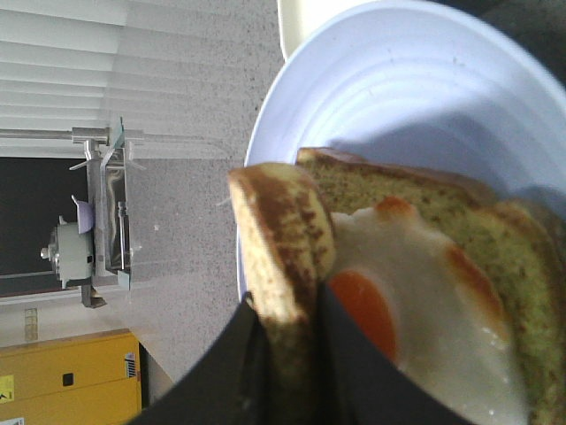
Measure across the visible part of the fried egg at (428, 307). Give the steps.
Actual size: about 9.1 cm
Edges: (334, 213), (527, 406)
Size in the image = sqrt((527 - 334)^2 + (406 - 213)^2) = 273 px
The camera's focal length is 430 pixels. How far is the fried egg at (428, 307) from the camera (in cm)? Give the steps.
Depth = focal length * actual size / size in the image = 430 * 9.1 / 273 = 14.3 cm
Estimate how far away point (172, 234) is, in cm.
56.4
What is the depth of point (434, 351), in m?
0.131
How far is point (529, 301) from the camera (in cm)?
11.1
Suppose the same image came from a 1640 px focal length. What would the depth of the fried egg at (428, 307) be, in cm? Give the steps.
Depth = focal length * actual size / size in the image = 1640 * 9.1 / 273 = 54.7 cm
